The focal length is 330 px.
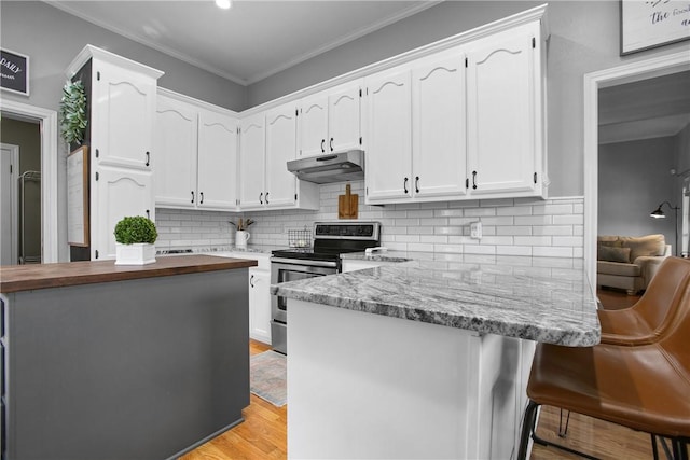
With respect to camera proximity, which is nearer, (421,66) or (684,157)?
(421,66)

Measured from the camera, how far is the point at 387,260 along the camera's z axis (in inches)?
97.2

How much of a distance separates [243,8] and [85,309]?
2852mm

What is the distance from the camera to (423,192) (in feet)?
8.40

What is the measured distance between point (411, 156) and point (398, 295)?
78.3 inches

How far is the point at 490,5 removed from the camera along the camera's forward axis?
2.68 meters

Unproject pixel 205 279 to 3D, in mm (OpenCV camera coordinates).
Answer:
(-752, 267, 1766)

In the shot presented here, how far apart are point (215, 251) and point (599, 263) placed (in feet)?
21.7

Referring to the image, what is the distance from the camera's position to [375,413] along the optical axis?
2.69 feet

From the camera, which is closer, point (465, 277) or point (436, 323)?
point (436, 323)

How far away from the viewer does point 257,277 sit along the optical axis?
3.40m

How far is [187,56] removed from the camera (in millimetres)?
3787

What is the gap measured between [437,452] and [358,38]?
3685 millimetres

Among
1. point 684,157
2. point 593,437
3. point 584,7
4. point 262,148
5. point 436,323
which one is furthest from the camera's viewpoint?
point 684,157

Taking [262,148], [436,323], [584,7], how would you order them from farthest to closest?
[262,148]
[584,7]
[436,323]

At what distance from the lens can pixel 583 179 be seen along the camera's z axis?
2.26 meters

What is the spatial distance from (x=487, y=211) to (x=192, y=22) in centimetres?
326

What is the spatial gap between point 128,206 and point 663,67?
4.01 meters

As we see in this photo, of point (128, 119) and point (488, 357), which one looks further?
point (128, 119)

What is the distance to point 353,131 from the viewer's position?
2.97 metres

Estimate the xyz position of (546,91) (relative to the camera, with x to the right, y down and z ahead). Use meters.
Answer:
(1.46, -1.01, 2.38)

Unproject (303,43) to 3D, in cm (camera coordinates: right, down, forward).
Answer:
(-45, -203, 357)

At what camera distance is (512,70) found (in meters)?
2.17
